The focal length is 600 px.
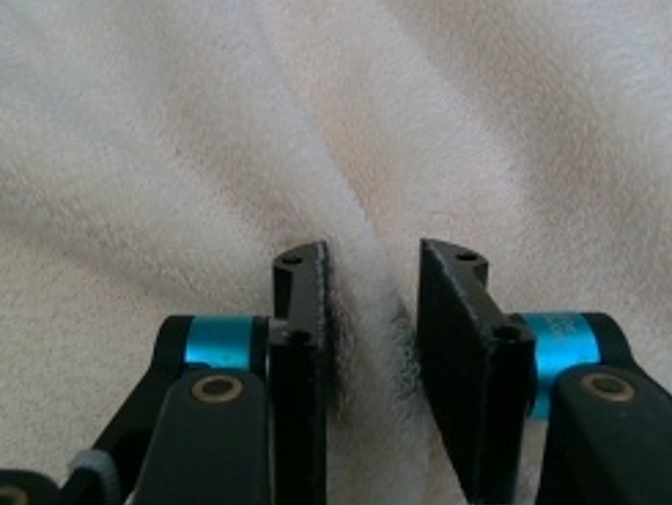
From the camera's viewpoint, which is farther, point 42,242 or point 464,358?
point 42,242

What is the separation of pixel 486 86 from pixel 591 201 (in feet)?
0.13

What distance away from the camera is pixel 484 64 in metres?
0.14

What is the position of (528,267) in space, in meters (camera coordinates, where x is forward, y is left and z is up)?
(0.118, -0.038, -0.003)

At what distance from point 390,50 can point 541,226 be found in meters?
0.06

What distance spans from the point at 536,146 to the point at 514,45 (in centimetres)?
2.8

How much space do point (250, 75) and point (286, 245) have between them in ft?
0.13

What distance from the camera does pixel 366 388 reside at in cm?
10.2

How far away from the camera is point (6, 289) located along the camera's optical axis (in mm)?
120

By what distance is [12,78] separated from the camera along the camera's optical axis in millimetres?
132

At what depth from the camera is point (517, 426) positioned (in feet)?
0.25

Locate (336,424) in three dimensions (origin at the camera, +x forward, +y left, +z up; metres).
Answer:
(0.101, 0.000, -0.029)

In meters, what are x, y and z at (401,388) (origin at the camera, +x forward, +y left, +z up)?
(0.101, -0.011, -0.023)

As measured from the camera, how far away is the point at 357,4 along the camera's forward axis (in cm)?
16.1

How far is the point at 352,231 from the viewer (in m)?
0.12

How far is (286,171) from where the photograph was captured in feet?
0.39

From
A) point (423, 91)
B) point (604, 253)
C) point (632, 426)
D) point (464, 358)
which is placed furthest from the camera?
point (423, 91)

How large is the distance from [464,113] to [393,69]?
0.069 feet

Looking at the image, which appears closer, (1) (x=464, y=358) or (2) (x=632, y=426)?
(2) (x=632, y=426)

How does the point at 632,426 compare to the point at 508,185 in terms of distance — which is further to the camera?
the point at 508,185

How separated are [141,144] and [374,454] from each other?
80 millimetres

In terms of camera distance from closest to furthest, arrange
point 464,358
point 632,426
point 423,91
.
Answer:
1. point 632,426
2. point 464,358
3. point 423,91

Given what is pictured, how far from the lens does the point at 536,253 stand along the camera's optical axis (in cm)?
12.0
